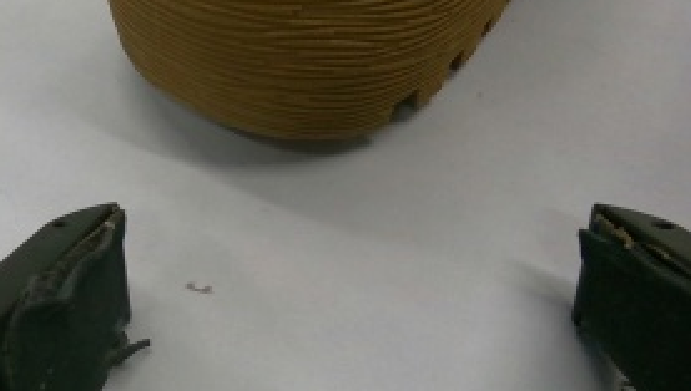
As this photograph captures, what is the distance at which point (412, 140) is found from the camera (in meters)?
0.129

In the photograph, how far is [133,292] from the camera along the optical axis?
103mm

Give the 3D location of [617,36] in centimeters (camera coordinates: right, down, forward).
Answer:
(7.4, -4.4, 15.5)

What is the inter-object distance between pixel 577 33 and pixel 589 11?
0.012 m

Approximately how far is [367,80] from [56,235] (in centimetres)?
6.2

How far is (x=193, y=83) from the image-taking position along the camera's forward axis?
0.107 m

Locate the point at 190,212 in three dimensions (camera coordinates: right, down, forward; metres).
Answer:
(-0.033, 0.004, 0.114)

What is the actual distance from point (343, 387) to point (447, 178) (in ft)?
0.172

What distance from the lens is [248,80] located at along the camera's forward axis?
0.337 feet

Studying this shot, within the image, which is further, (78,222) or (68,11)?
(68,11)

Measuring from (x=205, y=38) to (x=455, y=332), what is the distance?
0.072 m

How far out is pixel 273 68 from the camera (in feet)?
0.329

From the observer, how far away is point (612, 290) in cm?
8.2

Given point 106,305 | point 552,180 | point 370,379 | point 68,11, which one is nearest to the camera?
point 106,305

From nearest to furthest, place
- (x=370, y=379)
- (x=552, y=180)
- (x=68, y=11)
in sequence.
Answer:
(x=370, y=379), (x=552, y=180), (x=68, y=11)

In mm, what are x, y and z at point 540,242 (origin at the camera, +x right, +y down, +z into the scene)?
(40, 10, 116)

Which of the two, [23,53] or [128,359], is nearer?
[128,359]

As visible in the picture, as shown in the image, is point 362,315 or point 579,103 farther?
point 579,103

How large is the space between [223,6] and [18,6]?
0.095 m

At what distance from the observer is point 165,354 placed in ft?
0.316

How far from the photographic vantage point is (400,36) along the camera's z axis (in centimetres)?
10.1

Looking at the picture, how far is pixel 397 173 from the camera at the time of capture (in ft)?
0.405
